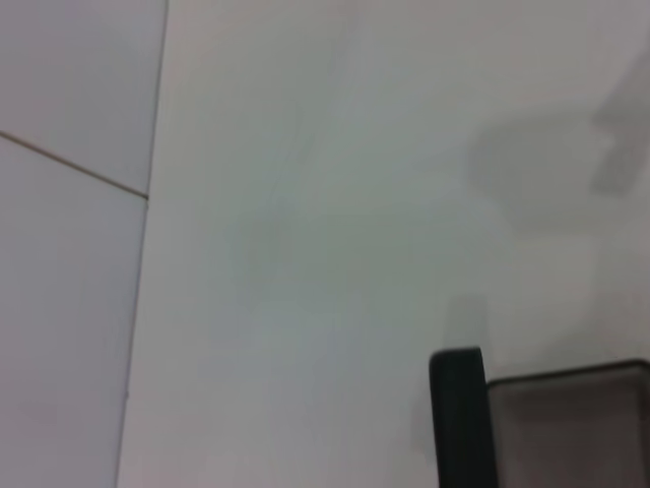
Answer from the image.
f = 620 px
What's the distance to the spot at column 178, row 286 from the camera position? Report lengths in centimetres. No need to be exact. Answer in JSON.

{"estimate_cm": 41}

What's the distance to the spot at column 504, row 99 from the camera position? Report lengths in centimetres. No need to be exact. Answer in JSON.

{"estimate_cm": 29}

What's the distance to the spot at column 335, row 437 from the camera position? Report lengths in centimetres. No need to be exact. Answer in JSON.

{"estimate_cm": 30}

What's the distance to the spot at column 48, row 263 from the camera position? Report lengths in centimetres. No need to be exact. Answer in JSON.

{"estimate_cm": 38}

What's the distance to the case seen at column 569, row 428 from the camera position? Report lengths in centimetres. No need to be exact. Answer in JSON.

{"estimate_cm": 24}

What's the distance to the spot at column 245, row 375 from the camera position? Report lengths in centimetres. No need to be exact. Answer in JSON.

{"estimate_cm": 35}

